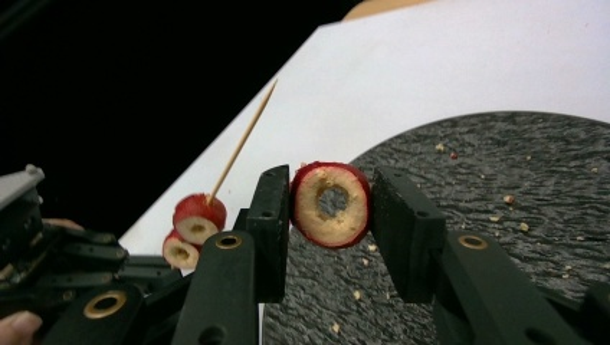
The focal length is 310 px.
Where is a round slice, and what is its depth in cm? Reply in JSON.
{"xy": [328, 184], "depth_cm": 8.6}
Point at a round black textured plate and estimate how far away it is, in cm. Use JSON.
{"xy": [533, 155], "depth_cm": 16.1}
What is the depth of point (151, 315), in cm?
6.0
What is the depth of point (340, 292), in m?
0.182
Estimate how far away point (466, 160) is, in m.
0.185
